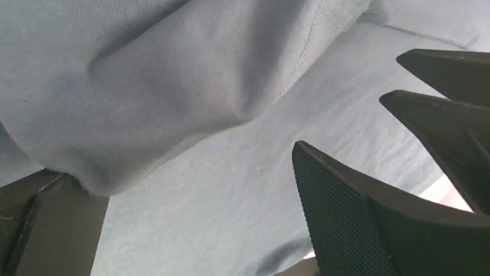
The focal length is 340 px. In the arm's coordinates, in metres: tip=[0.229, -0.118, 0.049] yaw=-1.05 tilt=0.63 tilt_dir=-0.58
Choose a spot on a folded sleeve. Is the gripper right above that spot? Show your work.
Folded sleeve: at (221, 58)
Where the gripper would land: (163, 106)
Error right in the image ≈ 0.009 m
Error up in the image ≈ 0.040 m
Image right, in the arm's axes = (cos(yaw), sin(yaw)) = (cos(-1.05), sin(-1.05)) = (0.498, -0.867)
Image up, in the arm's axes = (-sin(yaw), cos(yaw)) = (0.867, 0.498)
Move = error right * image right + error up * image up = 0.009 * (0.498, -0.867) + 0.040 * (0.867, 0.498) = (0.039, 0.012) m
Target = tip + move = (0.229, -0.118) + (0.039, 0.012) = (0.268, -0.106) m
Distance to move = sqrt(0.039^2 + 0.012^2) = 0.041 m
Lined up (within 0.02 m)? 0.041 >= 0.02, so no
